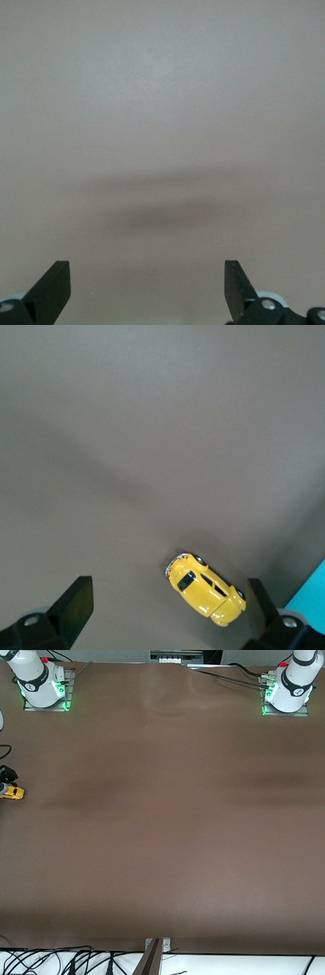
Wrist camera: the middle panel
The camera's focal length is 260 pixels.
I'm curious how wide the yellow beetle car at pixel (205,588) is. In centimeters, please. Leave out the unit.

4.9

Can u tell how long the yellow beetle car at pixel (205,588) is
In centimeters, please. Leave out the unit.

10.7

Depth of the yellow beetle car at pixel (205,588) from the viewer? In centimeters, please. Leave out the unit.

30.4

